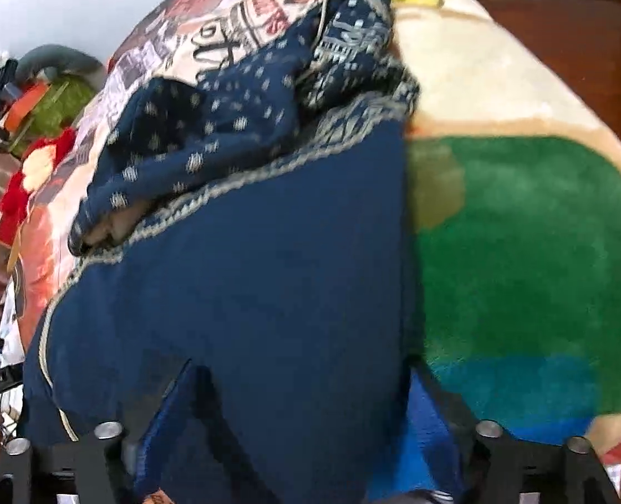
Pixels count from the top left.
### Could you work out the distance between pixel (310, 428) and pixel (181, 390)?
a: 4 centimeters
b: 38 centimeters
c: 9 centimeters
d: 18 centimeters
a

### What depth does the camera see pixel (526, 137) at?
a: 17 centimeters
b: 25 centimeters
a

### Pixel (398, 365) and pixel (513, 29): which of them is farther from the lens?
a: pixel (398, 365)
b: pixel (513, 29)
b

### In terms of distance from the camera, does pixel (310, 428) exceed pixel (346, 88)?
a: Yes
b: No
b

